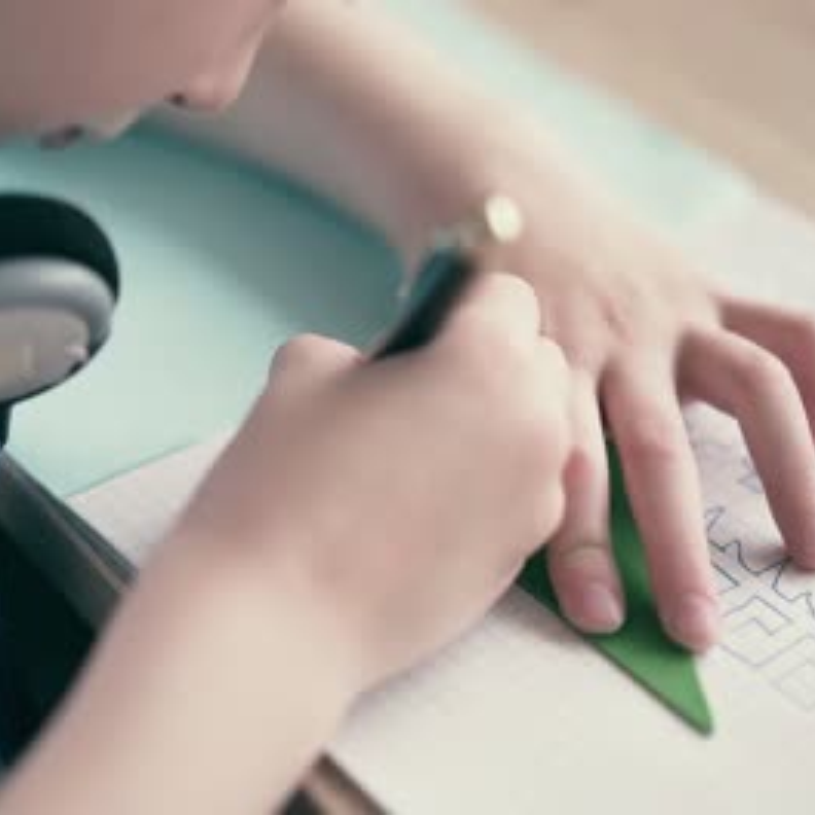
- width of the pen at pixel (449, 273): 1 centimetre.
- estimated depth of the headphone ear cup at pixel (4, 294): 61 centimetres.
